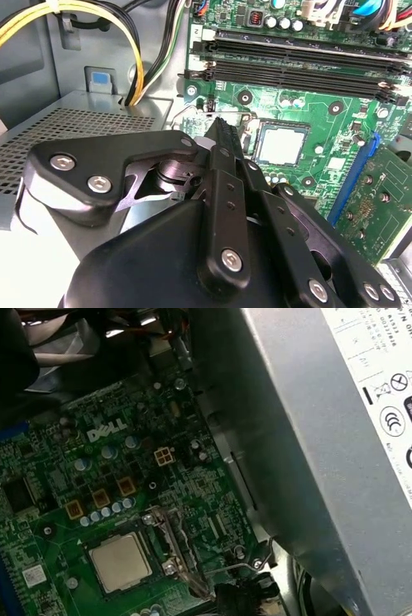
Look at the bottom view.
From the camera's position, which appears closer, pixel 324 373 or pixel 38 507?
pixel 324 373

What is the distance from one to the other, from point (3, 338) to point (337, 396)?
0.110m

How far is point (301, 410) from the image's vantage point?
80mm

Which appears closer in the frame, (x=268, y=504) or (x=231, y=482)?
(x=268, y=504)

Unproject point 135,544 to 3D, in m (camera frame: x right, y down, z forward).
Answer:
(-0.046, 0.053, 0.212)

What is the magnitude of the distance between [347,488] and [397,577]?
0.083 ft

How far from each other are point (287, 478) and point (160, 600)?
5.96 inches

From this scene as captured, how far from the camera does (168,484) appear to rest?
220 mm

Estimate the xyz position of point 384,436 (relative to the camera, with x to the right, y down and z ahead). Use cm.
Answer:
(4.4, -0.6, 8.0)

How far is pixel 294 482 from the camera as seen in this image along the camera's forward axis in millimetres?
100

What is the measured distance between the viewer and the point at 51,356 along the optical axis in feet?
0.511

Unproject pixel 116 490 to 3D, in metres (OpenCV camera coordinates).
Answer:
(-0.060, 0.019, 0.219)

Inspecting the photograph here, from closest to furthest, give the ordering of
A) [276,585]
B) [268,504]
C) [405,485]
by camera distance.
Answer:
[405,485] → [268,504] → [276,585]

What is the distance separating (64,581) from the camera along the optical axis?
0.217 meters

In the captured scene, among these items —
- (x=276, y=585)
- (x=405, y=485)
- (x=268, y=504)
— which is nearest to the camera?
(x=405, y=485)

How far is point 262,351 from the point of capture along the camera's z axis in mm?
81

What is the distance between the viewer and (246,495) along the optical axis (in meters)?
0.224

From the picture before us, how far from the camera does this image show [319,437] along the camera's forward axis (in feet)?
0.262

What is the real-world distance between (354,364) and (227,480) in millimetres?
148

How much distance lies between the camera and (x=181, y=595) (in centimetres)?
21.9

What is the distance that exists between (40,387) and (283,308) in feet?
0.432

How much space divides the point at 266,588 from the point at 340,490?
151 millimetres

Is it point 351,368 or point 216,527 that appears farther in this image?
point 216,527
